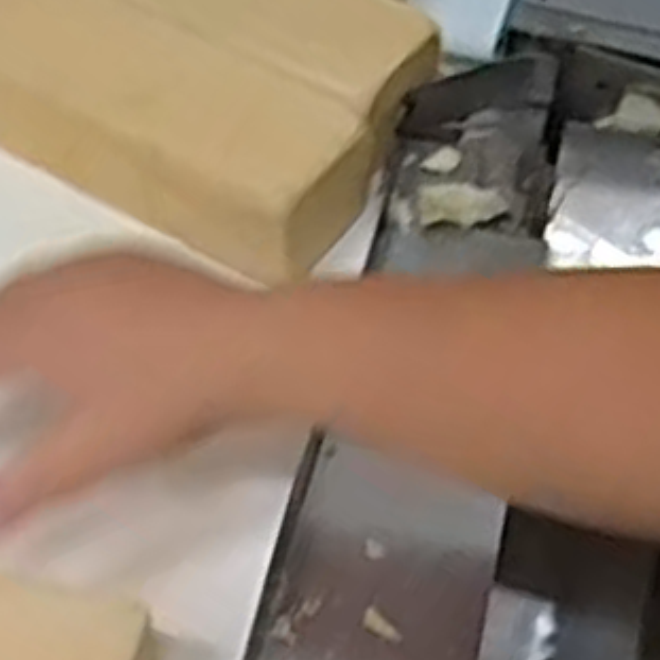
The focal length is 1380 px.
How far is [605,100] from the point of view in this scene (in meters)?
0.71

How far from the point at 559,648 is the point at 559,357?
0.22m

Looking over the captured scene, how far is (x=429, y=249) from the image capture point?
65.8 cm

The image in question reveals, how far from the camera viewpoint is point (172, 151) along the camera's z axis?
24.79 inches

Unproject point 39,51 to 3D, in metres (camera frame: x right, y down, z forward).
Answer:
(-0.138, -0.132, 0.657)

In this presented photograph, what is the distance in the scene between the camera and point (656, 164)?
2.221 feet

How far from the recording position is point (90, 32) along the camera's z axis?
670 mm

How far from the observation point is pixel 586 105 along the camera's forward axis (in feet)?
2.35

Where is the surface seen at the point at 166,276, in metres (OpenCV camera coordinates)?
(-0.056, -0.018, 0.475)

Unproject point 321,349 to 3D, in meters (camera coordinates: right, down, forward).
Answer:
(-0.003, 0.006, 0.462)

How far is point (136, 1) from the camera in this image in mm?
690

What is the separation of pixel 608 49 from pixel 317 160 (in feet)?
0.62

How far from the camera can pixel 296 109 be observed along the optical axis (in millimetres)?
639

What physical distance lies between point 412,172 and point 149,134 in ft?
0.44

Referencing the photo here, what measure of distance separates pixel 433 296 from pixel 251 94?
210mm

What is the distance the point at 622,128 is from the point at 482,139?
0.07 meters

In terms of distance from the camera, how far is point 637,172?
0.67m

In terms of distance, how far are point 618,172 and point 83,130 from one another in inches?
10.17
